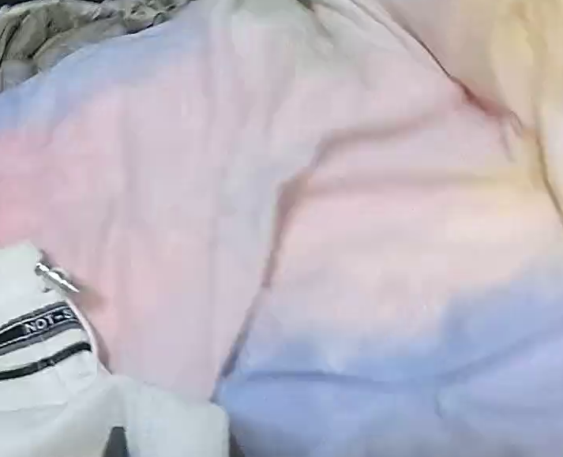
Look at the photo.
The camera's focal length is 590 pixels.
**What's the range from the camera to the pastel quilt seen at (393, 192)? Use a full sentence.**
From the lens, the pastel quilt seen at (393, 192) is about 271 millimetres away.

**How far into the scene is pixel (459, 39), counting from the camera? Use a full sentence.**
Pixel (459, 39) lies at roughly 327 millimetres from the camera.

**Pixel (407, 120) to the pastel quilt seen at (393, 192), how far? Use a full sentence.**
The distance separating pixel (407, 120) and the pastel quilt seen at (393, 192) is roughly 56 millimetres.

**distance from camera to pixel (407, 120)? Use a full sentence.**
Looking through the camera, pixel (407, 120) is about 306 millimetres away.

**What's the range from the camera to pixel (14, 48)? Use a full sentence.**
Along the camera's viewing axis, pixel (14, 48) is 872 millimetres out.

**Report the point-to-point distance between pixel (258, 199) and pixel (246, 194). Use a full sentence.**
A string stretched from pixel (258, 199) to pixel (246, 194) would measure 8 millimetres.

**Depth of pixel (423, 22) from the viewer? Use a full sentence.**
Relative to the camera, pixel (423, 22) sits at a depth of 353 millimetres.

